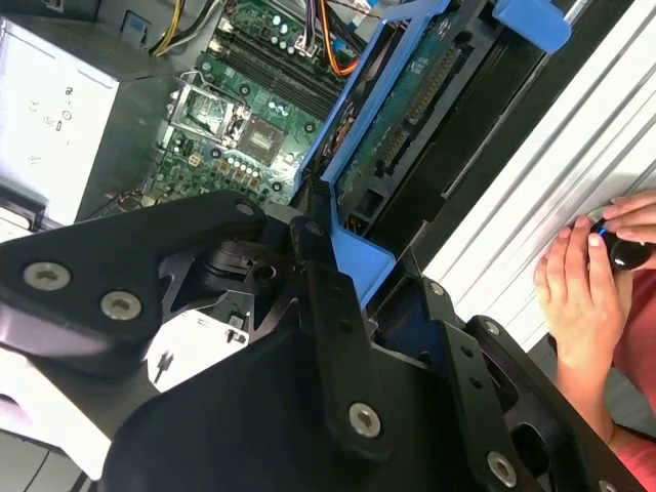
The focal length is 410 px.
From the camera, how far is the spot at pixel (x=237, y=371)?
about 0.070 meters
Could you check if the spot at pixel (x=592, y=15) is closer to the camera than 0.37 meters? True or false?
true
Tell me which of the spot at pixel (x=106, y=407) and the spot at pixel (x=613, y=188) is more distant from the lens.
the spot at pixel (x=613, y=188)
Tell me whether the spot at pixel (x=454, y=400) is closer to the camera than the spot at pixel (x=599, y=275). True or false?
true
